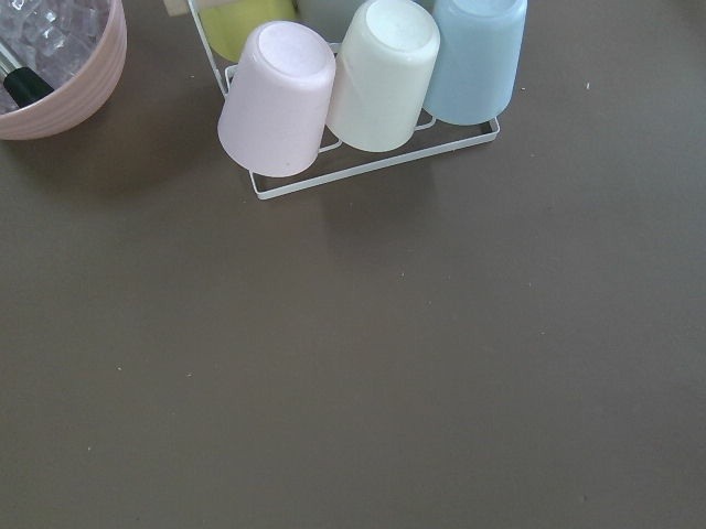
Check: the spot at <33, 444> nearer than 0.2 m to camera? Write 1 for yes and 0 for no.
0
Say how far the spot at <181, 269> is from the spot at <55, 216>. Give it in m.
0.125
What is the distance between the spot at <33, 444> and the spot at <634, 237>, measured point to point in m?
0.537
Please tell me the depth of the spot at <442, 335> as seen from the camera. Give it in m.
0.434
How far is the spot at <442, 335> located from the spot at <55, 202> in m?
0.362
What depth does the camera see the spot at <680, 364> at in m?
0.430
